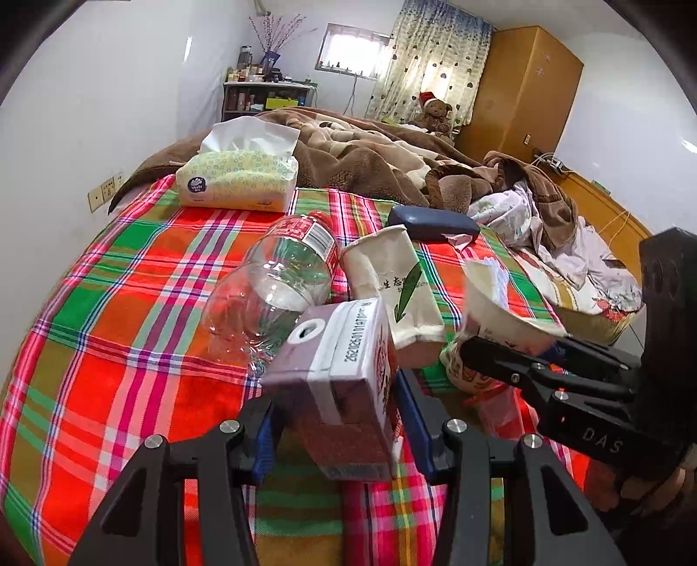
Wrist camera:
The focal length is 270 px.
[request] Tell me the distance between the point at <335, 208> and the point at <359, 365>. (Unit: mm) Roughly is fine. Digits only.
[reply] 277
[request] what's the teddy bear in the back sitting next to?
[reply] It's next to the tall wooden cabinet, in front of the curtain.
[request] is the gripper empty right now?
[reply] No, it's holding a small carton.
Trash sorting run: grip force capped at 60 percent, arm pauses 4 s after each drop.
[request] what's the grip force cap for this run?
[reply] Grip force is capped at 60 percent.
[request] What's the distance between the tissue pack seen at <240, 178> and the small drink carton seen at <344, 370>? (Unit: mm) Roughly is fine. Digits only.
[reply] 257
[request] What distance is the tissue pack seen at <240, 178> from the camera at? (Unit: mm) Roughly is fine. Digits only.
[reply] 249
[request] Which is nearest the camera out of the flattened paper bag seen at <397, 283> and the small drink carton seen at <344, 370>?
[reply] small drink carton
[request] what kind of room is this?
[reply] It looks like a bedroom, with rumpled blankets and a wooden cabinet at the back.
